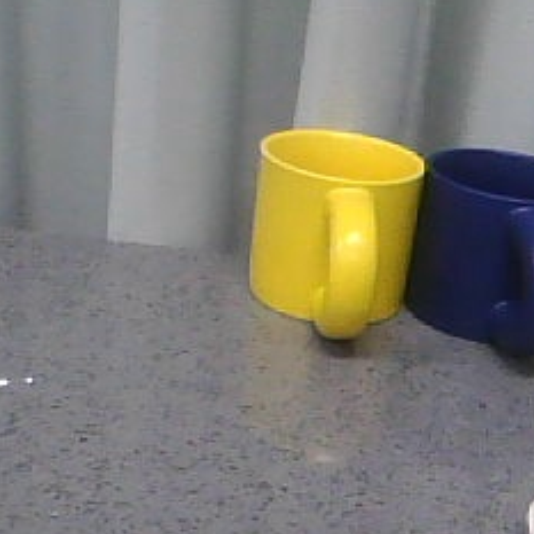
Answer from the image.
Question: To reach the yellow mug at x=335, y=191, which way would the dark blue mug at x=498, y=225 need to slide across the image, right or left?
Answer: left

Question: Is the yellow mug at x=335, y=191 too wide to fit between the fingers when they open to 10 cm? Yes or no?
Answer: no

